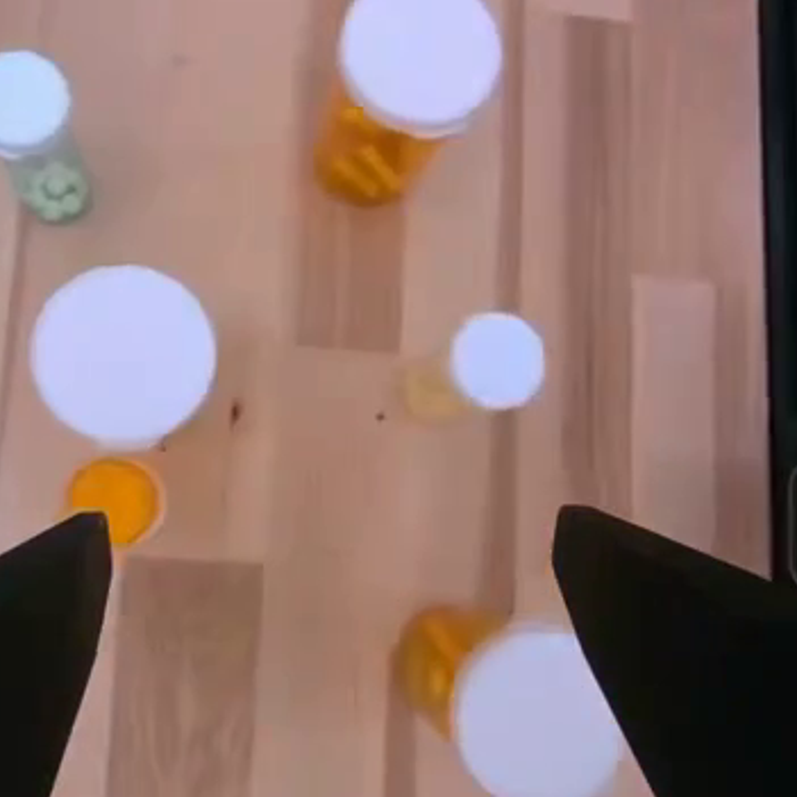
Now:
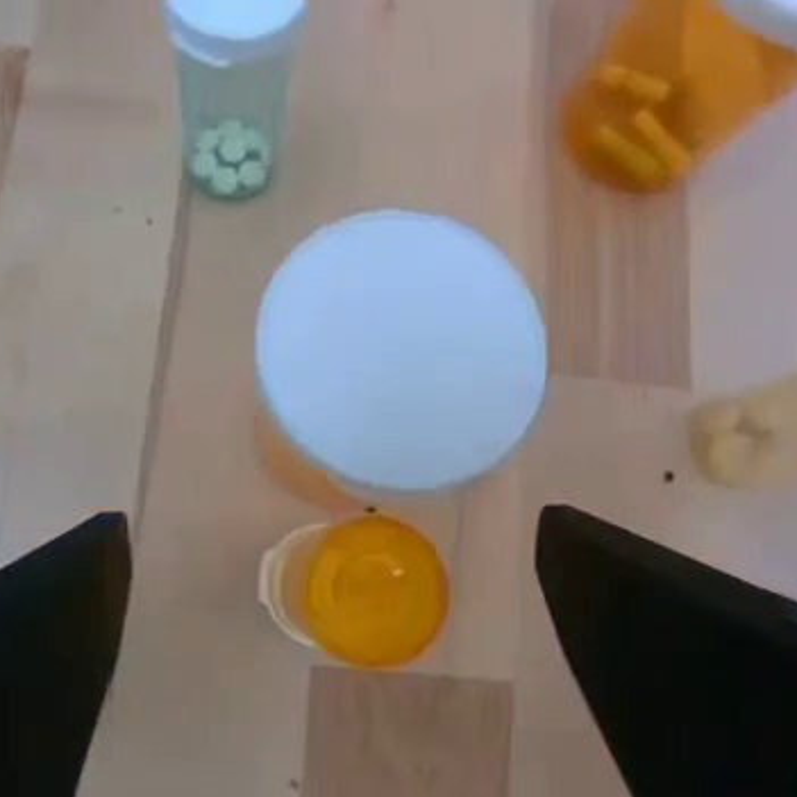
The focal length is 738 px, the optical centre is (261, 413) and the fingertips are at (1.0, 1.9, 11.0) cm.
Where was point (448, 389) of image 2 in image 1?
[152, 382]
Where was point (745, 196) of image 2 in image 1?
[451, 204]
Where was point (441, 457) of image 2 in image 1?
[146, 424]
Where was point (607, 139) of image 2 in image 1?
[341, 167]
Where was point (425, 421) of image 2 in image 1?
[137, 402]
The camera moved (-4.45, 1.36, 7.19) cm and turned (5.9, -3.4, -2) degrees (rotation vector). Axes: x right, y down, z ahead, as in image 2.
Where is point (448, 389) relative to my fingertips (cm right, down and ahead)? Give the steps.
Same point in image 1: (152, 382)
Lens distortion: small
Without the rotation = (152, 382) rotated by (-5.9, 3.4, 2) degrees = (196, 455)
Shift in x = 196 − 448 = -252 px
Pixels from centre = 196 − 261 = -65 px
Depth = (focal length × move right − pixels from centre × move ahead) ÷ shift = (738 × (-4.45) − (-65) × 7.19) ÷ (-252) = (-3284.1 − (-467.35)) ÷ (-252) = -2816.75 ÷ (-252) = 11.2 cm
Right of the camera = (x − centre x) × depth ÷ focal length = (448 − 261) × 11.2 ÷ 738 = 2.8 cm
Down from the camera = (y − centre y) × depth ÷ focal length = (389 − 413) × 11.2 ÷ 738 = -0.4 cm
Offset = (right, down, depth) − fingertips = (2.8, -0.4, 11.2) − (1.0, 1.9, 11.0) = (1.8, -2.3, 0.2) cm
Would closing now pinch that exact spot? no
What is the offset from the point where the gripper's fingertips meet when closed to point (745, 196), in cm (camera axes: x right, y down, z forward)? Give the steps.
Same point in image 1: (451, 204)
Lens distortion: small
Without the rotation = (451, 204) rotated by (-5.9, 3.4, 2) degrees = (499, 289)
Shift in x = 499 − 745 = -246 px
Pixels from centre = 499 − 261 = 238 px
Depth = (focal length × move right − pixels from centre × move ahead) ÷ shift = (738 × (-4.45) − 238 × 7.19) ÷ (-246) = (-3284.1 − 1711.22) ÷ (-246) = -4995.32 ÷ (-246) = 20.3 cm
Right of the camera ≈ 13.5 cm
Down from the camera ≈ -6.1 cm
Offset = (right, down, depth) − fingertips = (13.5, -6.1, 20.3) − (1.0, 1.9, 11.0) = (12.5, -8.0, 9.3) cm
Would closing now pinch that exact spot? no
